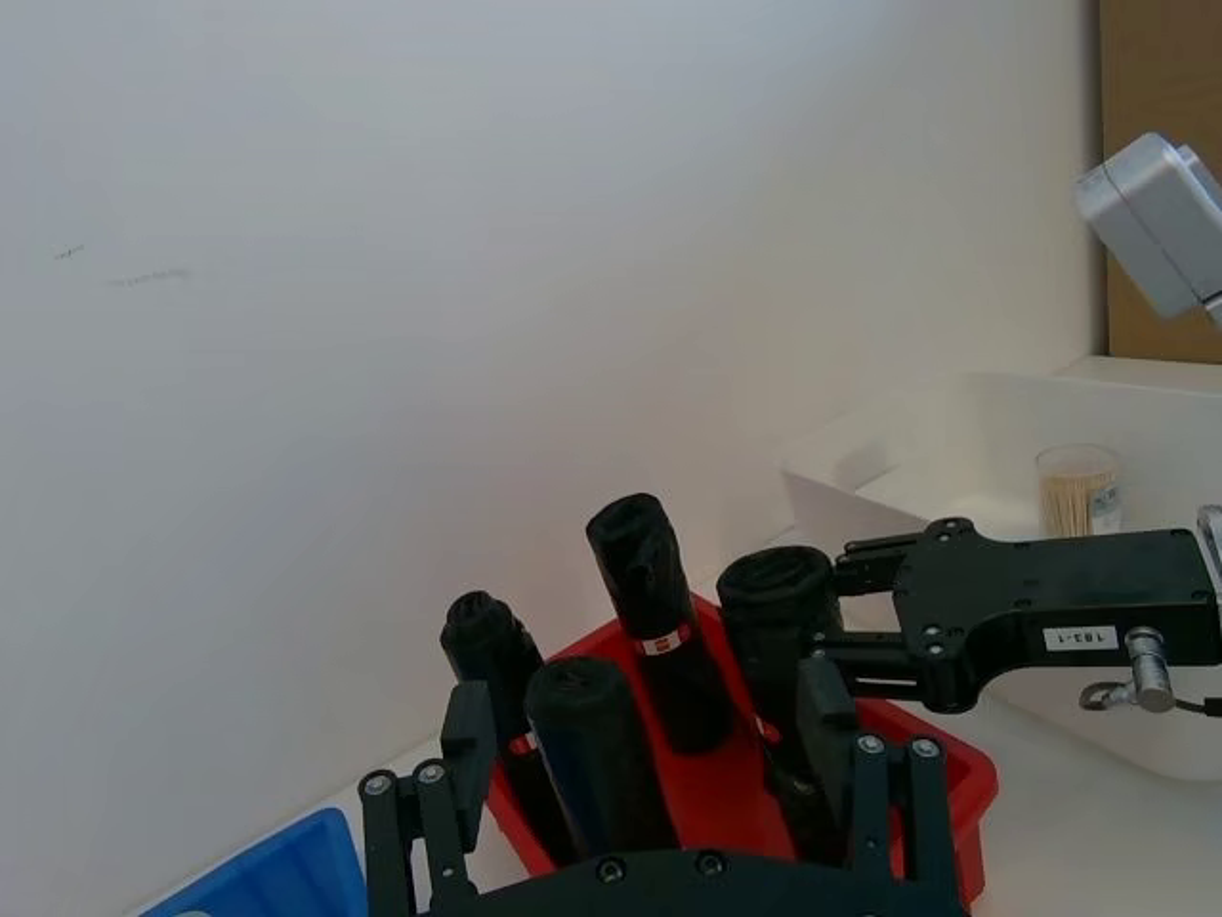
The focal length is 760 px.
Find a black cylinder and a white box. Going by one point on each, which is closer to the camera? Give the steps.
Black cylinder: at (634, 543), depth ≈ 39.5 cm
White box: at (948, 447), depth ≈ 60.8 cm
Comparison: 39.5 < 60.8
Closer: black cylinder
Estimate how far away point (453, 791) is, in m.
0.155
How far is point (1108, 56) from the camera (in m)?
0.739
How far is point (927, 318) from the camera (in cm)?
71.7
